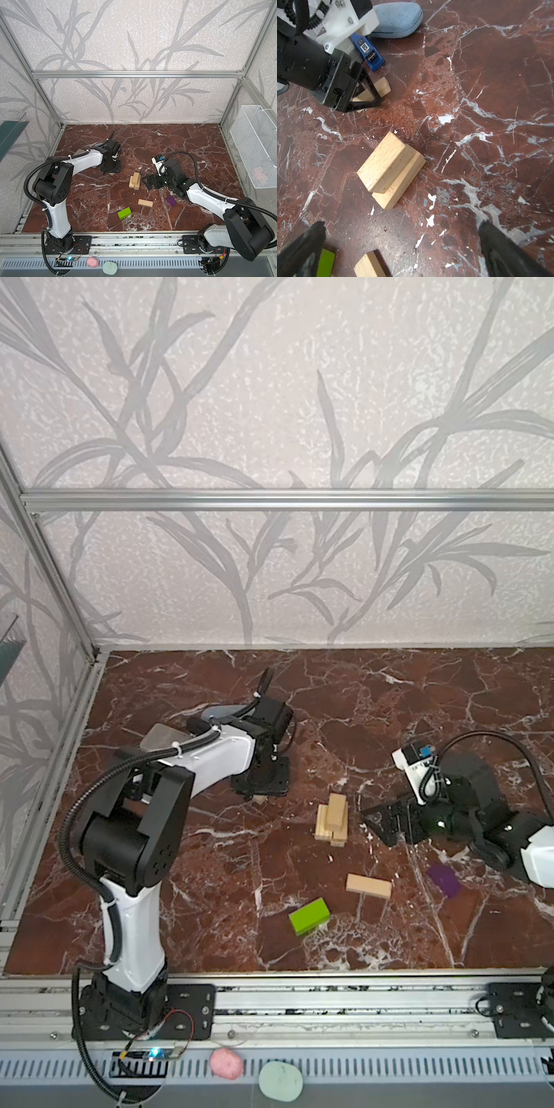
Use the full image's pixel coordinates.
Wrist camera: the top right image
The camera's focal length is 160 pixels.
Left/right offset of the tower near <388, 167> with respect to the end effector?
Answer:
Left by 11 millimeters
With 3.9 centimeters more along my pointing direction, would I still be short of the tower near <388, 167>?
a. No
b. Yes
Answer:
b
